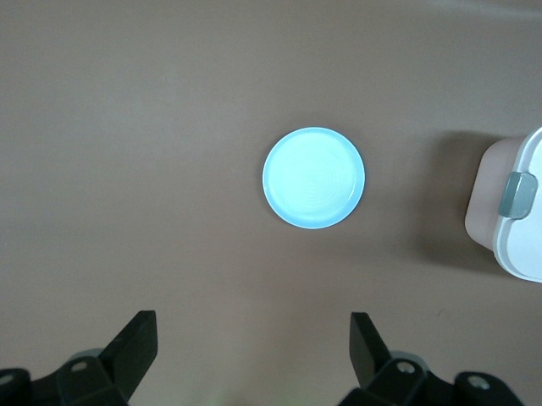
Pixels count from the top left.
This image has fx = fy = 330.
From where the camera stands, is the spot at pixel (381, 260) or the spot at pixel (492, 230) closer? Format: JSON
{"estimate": "spot at pixel (492, 230)"}
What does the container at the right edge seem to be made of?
It seems to be made of plastic.
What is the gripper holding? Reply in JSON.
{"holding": null}
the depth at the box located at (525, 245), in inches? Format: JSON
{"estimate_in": 18.5}
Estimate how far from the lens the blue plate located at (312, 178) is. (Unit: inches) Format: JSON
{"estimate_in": 24.1}
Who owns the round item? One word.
Unknown
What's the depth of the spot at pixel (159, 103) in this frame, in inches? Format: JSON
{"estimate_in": 23.8}
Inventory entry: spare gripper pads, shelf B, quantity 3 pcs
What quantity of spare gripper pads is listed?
The listed quantity is 3 pcs.
